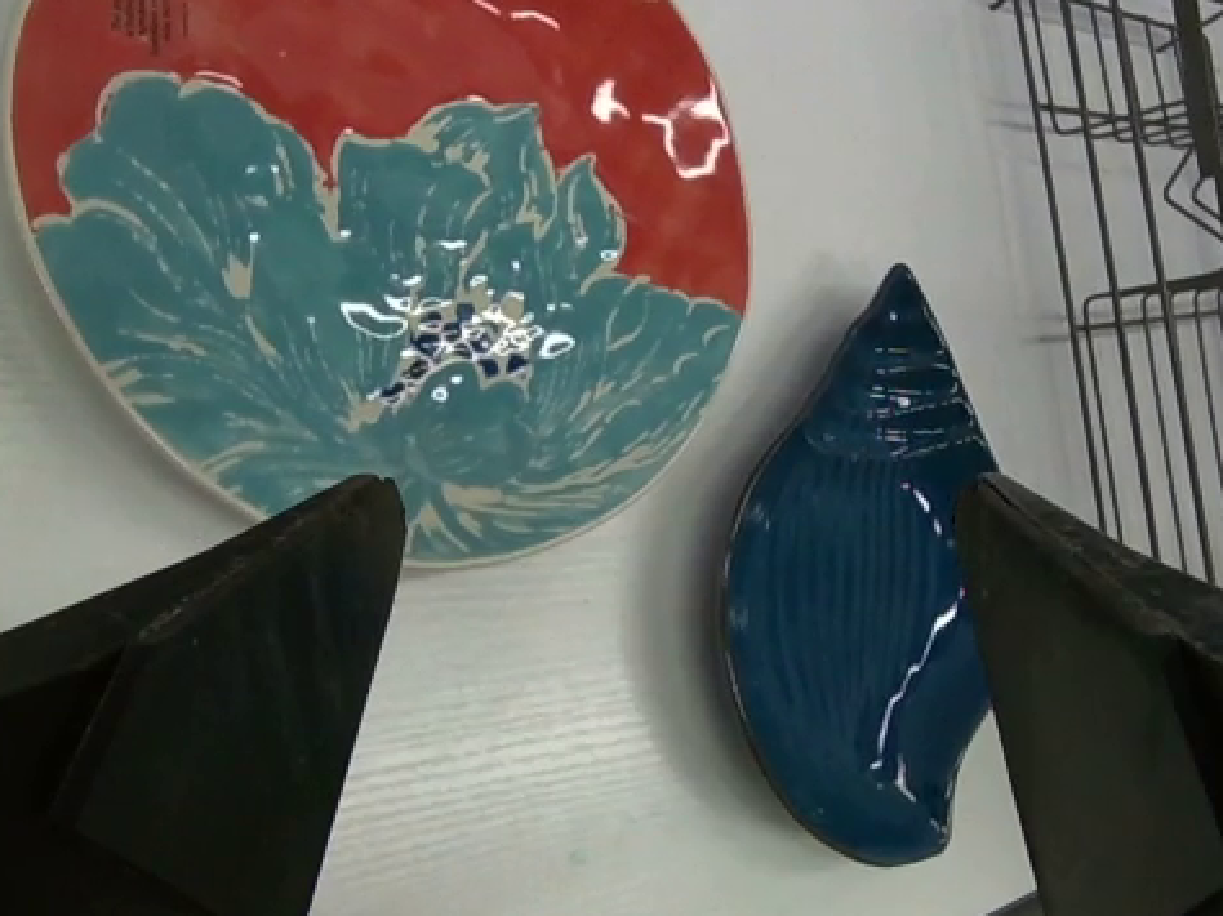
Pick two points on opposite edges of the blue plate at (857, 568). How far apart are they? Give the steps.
Physical size: about 18.9 cm
Edges: (851, 857), (863, 313)
Size in pixels = sqrt((863 - 851)^2 + (857 - 313)^2) = 544 px
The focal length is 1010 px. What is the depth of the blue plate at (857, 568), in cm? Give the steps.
Distance from the camera = focal length * physical size / size in pixels = 1010 * 18.9 / 544 = 35.1 cm
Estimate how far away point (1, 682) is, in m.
0.07
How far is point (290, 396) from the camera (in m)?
0.25
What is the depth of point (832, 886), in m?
0.37
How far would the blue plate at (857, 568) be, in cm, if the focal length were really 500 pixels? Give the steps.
Distance from the camera = focal length * physical size / size in pixels = 500 * 18.9 / 544 = 17.4 cm
